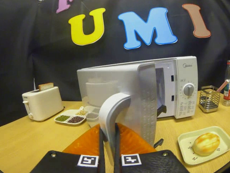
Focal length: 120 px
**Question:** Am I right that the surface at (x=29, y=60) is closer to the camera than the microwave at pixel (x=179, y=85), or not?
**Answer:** No

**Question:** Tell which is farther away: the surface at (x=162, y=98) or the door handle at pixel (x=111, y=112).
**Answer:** The surface at (x=162, y=98)

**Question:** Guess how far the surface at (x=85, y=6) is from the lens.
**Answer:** 69.1 cm

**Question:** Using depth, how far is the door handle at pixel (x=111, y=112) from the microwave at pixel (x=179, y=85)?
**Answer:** 28.8 cm

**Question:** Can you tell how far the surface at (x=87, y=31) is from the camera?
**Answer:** 71.6 cm

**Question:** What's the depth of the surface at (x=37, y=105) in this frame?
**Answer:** 46.9 cm

